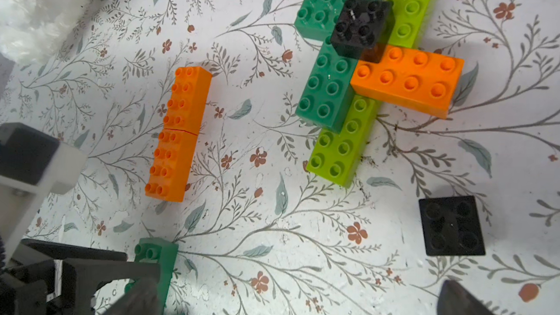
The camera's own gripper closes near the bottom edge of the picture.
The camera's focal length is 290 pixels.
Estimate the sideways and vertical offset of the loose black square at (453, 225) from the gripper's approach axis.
Aligning the claw with the loose black square at (453, 225) in the gripper's frame takes 9.1 cm right and 3.7 cm down.

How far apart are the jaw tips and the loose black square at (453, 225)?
About 12.2 cm from the loose black square at (453, 225).

